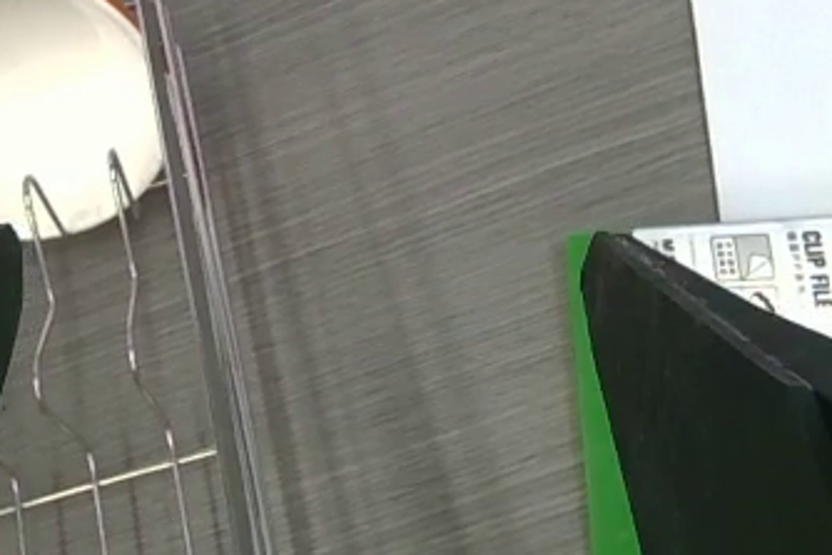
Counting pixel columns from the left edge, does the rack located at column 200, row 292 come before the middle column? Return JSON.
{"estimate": "yes"}
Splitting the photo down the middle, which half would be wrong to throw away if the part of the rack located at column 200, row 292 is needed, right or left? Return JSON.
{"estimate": "left"}
